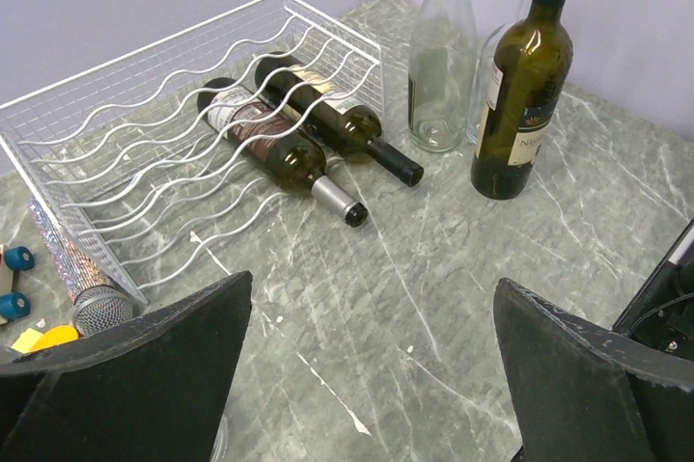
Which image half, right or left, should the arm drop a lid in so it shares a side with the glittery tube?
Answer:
Left.
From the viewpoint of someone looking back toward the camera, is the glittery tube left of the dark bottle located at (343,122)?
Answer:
No.
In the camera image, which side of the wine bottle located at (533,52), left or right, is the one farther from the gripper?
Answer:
Right.
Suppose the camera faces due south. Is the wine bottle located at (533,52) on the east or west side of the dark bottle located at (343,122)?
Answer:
West.
